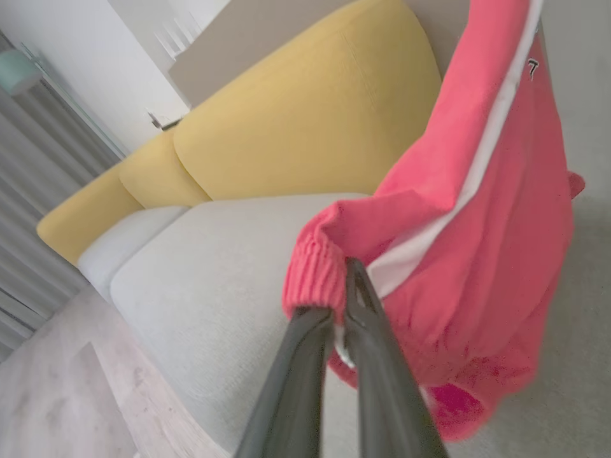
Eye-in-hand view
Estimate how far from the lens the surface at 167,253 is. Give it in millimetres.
1083 millimetres
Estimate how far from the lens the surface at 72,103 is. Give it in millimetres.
2828 millimetres
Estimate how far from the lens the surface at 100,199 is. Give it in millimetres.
2349 millimetres
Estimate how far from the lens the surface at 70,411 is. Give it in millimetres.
1376 millimetres
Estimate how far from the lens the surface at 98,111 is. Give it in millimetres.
2571 millimetres
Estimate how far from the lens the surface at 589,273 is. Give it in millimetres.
264 millimetres
